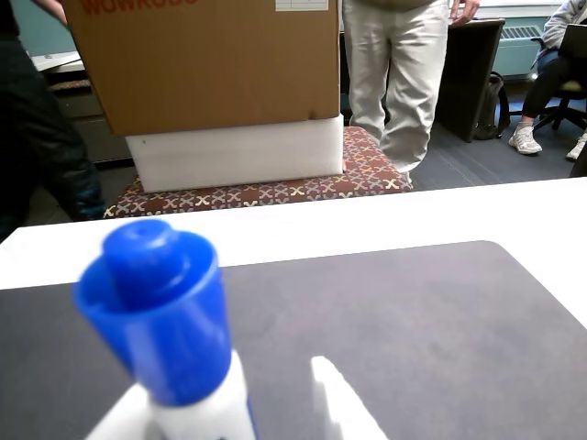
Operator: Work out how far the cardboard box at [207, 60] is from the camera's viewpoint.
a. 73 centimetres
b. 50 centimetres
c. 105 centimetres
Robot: b.
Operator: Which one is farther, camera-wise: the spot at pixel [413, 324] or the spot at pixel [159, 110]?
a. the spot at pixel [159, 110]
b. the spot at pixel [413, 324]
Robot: a.
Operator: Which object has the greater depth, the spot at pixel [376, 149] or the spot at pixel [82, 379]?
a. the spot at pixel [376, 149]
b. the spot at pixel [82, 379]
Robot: a.
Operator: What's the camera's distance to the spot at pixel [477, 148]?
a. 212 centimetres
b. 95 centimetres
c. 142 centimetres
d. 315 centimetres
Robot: a.
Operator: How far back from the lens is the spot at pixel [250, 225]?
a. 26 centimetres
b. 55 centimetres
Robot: a.
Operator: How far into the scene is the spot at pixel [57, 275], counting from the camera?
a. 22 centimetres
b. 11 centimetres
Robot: a.
